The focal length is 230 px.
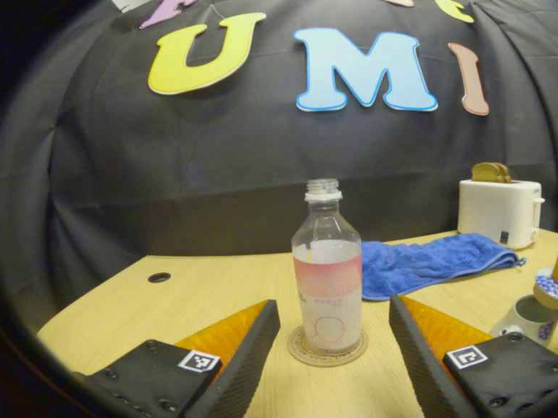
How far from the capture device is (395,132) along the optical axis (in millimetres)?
489

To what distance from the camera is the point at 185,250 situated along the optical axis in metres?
0.574

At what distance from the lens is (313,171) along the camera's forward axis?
1.683 feet

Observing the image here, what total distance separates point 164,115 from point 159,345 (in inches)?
22.91

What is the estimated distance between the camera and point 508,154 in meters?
0.499

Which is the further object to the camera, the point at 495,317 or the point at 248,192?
the point at 248,192

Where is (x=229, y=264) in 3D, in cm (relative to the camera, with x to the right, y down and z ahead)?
(-12.3, 15.1, 53.4)

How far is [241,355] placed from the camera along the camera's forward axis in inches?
3.27

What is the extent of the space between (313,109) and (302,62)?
15.7 centimetres

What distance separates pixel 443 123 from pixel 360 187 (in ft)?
1.116

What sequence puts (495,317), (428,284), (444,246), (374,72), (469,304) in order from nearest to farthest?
(495,317)
(469,304)
(428,284)
(444,246)
(374,72)

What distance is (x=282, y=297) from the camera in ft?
1.188

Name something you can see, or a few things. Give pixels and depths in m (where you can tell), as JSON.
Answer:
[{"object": "teapot lid", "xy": [554, 289]}, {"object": "coaster", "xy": [328, 359], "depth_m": 0.195}, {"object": "counter", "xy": [209, 291], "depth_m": 0.405}, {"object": "open teapot", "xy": [529, 316]}, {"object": "water bottle", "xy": [328, 277]}]

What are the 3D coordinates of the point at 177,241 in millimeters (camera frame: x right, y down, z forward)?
(-273, 98, 568)

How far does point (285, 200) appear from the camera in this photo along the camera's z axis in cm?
53.2

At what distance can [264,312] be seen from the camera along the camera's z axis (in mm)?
127

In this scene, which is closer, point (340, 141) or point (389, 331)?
point (389, 331)

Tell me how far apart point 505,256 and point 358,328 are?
34.5 centimetres
